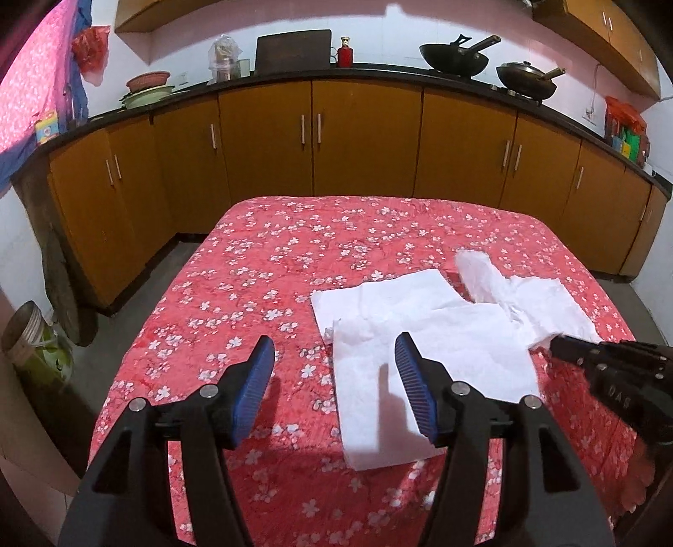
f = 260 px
The picture puts the surface at (240, 356) at a depth of 6.6 inches.
The picture puts the surface at (409, 318) at a depth of 6.1 inches.
The picture puts the surface at (294, 183) at a depth of 37.4 inches.
The picture puts the surface at (545, 161) at a depth of 28.1 inches.
The picture puts the surface at (189, 75) at a depth of 43.1 inches.
The picture puts the surface at (135, 390) at a depth of 5.2 inches.
The distance between the lens and the surface at (417, 375) is 3.3 inches.
